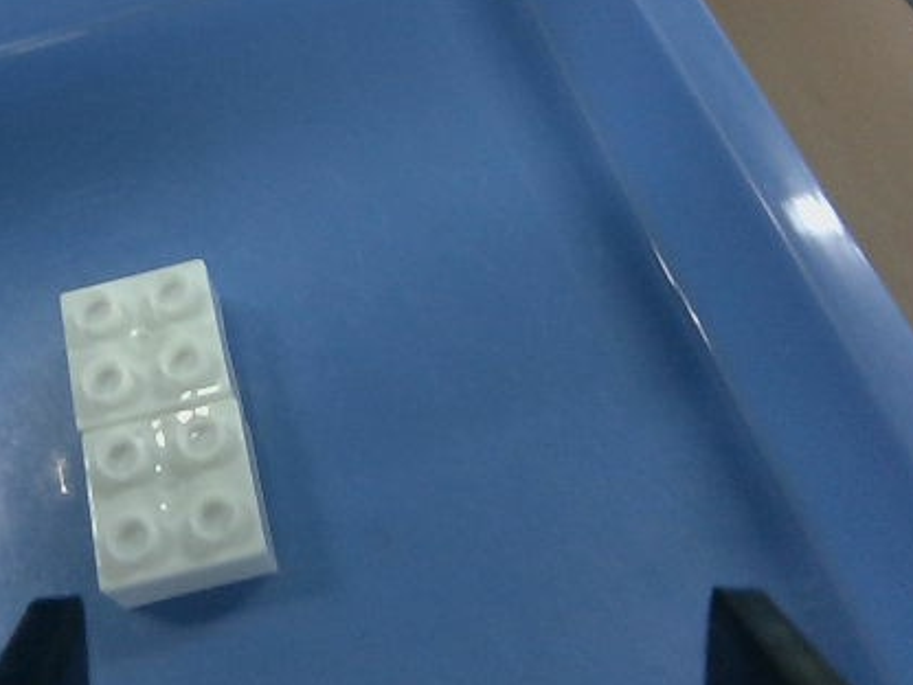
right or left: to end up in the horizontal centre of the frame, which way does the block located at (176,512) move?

right

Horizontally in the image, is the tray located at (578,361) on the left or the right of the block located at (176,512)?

right

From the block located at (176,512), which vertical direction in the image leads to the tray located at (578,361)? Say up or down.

up

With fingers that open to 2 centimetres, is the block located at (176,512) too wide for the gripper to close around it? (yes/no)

yes

